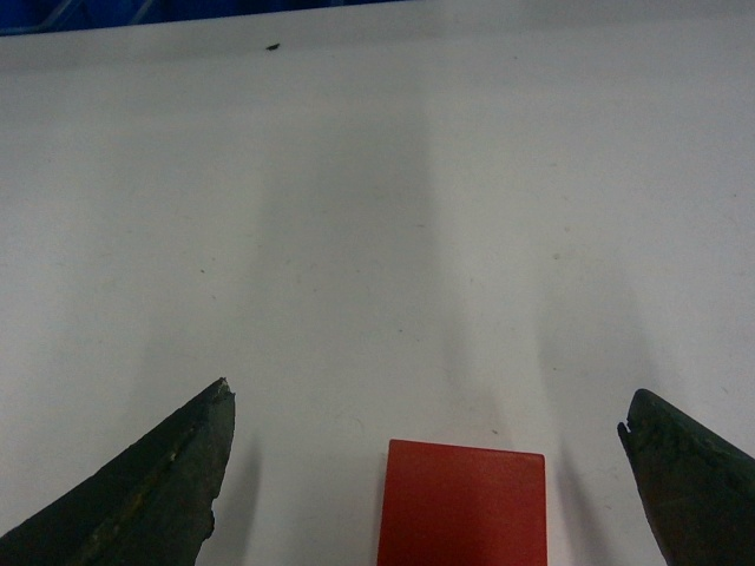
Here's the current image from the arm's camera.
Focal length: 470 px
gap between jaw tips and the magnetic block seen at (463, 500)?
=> 0.022 metres
